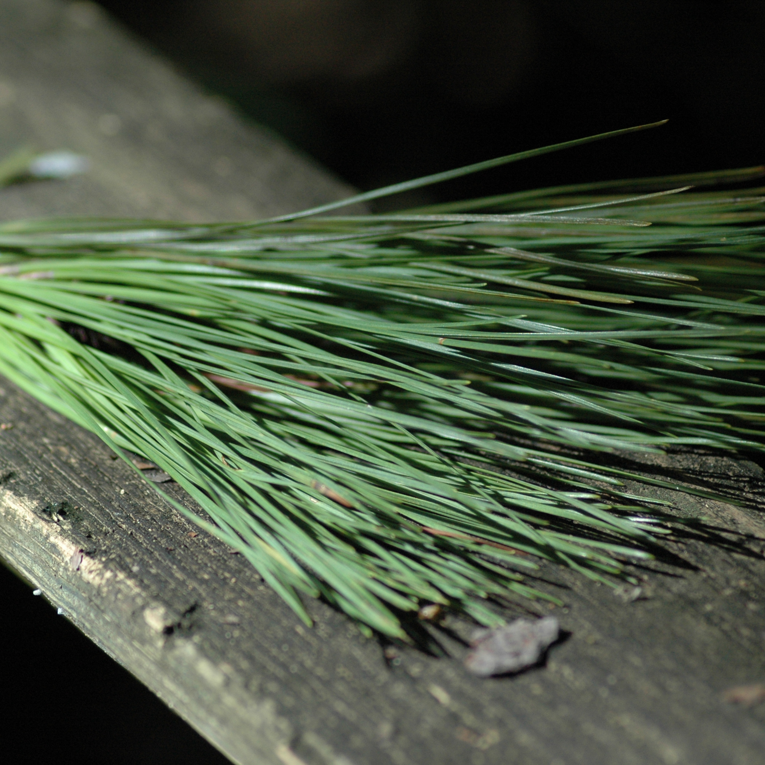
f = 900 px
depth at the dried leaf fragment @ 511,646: 10 cm.
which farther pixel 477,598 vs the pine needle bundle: The pine needle bundle.
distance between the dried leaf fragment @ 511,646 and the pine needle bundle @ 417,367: 4 cm.
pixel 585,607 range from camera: 10 cm.
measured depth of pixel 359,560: 10 cm.
